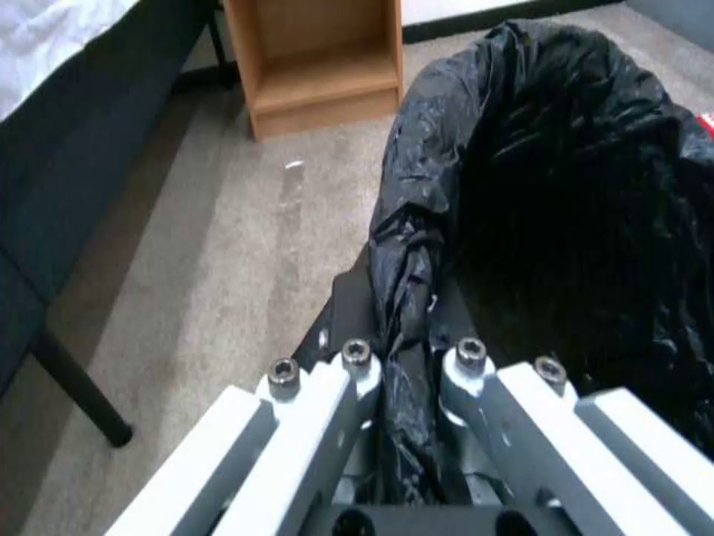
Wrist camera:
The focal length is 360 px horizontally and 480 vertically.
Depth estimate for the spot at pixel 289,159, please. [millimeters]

901 mm.

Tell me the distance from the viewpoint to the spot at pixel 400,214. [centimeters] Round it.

11 cm.

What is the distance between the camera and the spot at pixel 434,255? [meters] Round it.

0.11 m.

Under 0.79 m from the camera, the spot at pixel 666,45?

No.

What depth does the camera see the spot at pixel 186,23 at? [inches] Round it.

32 in.

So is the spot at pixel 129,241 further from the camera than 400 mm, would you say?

Yes.

